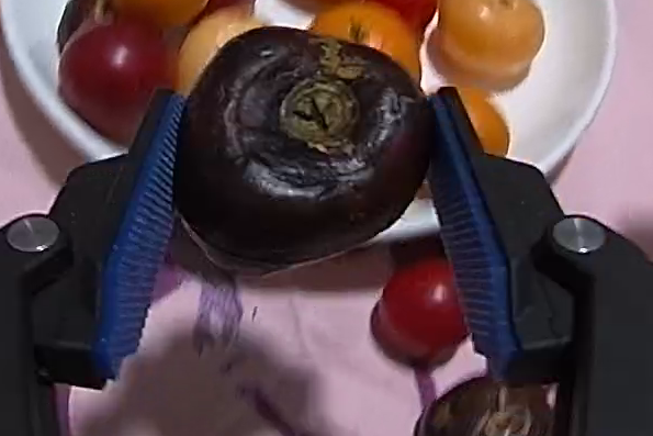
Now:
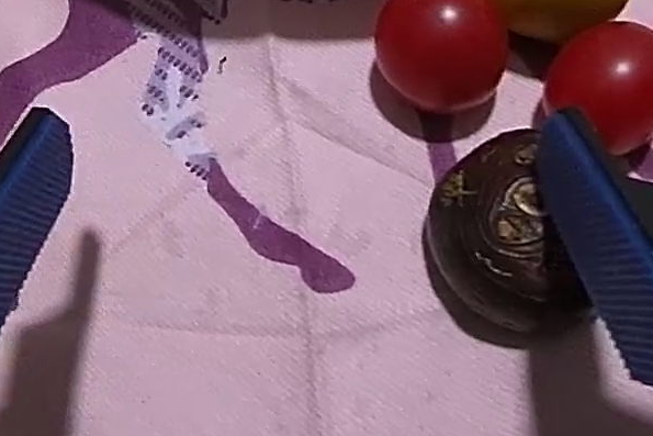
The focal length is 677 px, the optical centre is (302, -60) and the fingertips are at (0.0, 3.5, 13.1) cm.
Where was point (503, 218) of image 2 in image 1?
out of view
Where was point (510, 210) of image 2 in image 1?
[485, 433]
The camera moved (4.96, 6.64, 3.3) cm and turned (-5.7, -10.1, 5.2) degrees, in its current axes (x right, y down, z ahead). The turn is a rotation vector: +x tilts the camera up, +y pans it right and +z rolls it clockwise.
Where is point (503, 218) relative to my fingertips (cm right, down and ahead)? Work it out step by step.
In image 1: out of view, so can't triangulate
Estimated depth ~ 11.4 cm
Right of the camera ~ 3.7 cm
Down from the camera ~ 5.1 cm
From the fingertips = (right, down, depth) - fingertips = (3.7, 5.1, 11.4) - (0.0, 3.5, 13.1) = (3.7, 1.6, -1.7) cm
If I closed now, would that point be between the fingertips? maybe
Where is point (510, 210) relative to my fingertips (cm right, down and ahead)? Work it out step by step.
In image 1: (485, 433)
Lens distortion: too large to triangulate
Estimated depth ~ 11.5 cm
Right of the camera ~ 3.9 cm
Down from the camera ~ 5.0 cm
From the fingertips = (right, down, depth) - fingertips = (3.9, 5.0, 11.5) - (0.0, 3.5, 13.1) = (3.9, 1.5, -1.6) cm
If I closed now, would that point be between the fingertips? maybe
